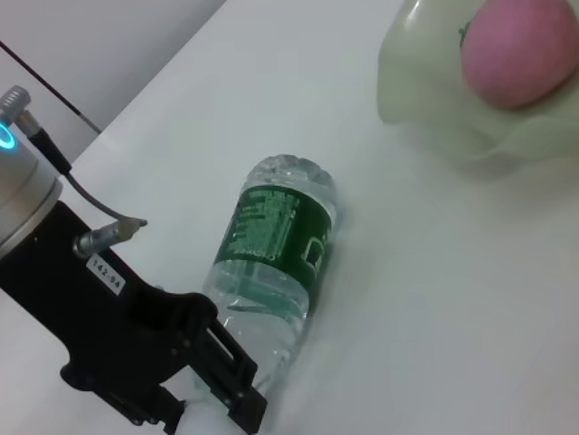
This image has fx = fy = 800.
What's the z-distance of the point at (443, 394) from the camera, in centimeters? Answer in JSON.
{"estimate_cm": 37}

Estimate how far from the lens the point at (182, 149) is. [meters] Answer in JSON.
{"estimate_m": 0.70}

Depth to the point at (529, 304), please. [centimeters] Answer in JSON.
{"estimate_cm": 37}

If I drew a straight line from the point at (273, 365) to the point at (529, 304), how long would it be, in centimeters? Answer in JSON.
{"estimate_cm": 14}

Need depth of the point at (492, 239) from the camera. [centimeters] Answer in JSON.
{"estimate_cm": 41}

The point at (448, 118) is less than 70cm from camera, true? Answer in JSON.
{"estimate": true}

